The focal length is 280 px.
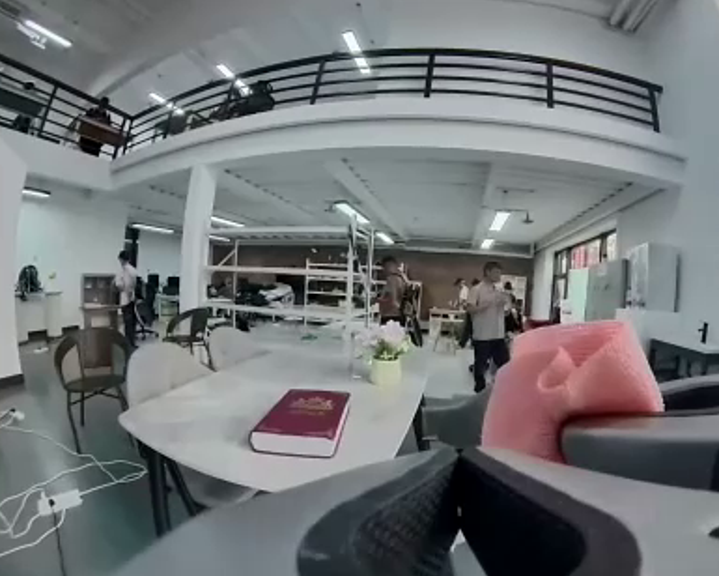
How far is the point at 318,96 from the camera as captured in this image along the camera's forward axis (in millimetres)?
3090

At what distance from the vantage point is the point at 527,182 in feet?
10.402

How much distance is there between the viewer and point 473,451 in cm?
9.0

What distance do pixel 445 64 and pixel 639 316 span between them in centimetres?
332.6

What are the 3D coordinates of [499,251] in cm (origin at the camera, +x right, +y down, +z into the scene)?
(258.9, -73.7, 485.1)

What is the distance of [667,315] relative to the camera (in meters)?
1.591

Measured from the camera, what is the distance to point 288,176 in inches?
170.26

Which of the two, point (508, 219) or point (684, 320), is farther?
point (508, 219)

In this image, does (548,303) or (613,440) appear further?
(548,303)

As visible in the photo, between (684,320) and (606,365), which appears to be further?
(684,320)

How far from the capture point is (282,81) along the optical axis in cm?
330.4

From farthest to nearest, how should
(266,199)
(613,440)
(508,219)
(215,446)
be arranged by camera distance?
(266,199)
(508,219)
(215,446)
(613,440)

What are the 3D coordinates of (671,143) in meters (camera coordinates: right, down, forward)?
(2.962, -1.628, 1.565)

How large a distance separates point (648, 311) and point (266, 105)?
15.967 ft

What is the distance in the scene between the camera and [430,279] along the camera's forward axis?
5.354m

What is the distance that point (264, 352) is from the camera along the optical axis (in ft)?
5.525

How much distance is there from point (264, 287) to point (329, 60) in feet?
9.008

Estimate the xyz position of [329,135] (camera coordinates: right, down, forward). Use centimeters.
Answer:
(-35.9, -152.6, 279.2)

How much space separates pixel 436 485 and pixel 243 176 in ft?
16.614

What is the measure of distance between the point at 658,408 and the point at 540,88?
353.7 centimetres

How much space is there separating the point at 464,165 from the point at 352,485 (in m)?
3.743

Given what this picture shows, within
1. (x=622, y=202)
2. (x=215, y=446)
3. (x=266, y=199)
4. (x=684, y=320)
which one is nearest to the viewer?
(x=215, y=446)

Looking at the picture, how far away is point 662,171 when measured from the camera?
1.659m
